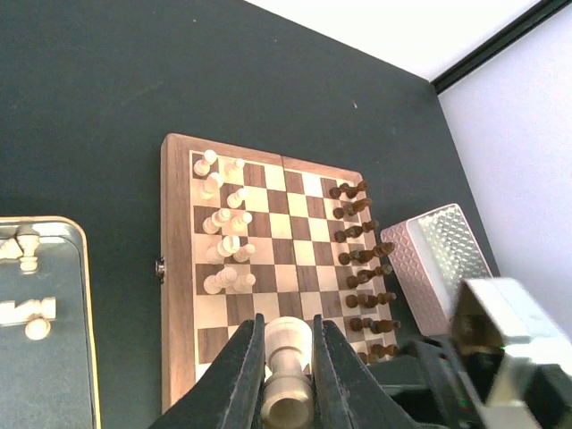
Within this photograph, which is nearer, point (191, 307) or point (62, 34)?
point (191, 307)

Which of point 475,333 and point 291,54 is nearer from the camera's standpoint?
point 475,333

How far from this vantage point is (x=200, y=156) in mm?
383

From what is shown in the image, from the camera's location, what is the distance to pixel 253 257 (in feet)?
1.230

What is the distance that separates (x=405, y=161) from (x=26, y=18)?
581mm

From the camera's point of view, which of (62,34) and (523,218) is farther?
(523,218)

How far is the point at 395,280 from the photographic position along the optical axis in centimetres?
52.2

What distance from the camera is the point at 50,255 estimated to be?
0.963 feet

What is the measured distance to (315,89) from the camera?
1.898ft

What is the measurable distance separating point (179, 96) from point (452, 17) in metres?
0.602

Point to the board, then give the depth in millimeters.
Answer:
[268, 268], 381 millimeters

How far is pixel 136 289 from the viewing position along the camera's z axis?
324 millimetres

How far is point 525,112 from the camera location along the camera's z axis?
0.731 metres

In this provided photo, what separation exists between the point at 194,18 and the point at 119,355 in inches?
17.25

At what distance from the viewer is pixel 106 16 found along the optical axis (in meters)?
0.408

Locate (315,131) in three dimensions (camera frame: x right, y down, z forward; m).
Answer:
(0.043, -0.131, 0.540)

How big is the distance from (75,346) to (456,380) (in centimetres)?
28.0

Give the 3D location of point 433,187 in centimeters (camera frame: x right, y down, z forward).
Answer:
(28.3, -5.7, 67.7)
